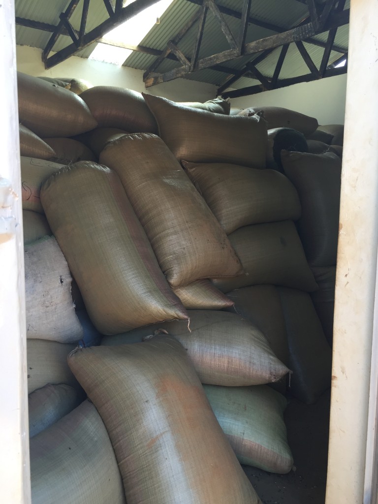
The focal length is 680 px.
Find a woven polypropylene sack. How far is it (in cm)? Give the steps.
Location: (219, 348)
Edges: (103, 338), (287, 369)
Size in the image = sqrt((287 - 103)^2 + (369 - 338)^2) = 187 px
Real size: about 88.7 cm
Distance = focal length * real size / size in the image = 680 * 88.7 / 187 = 322.5 cm
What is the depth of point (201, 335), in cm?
324.7
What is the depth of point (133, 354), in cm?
298.5
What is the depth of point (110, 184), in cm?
329.3
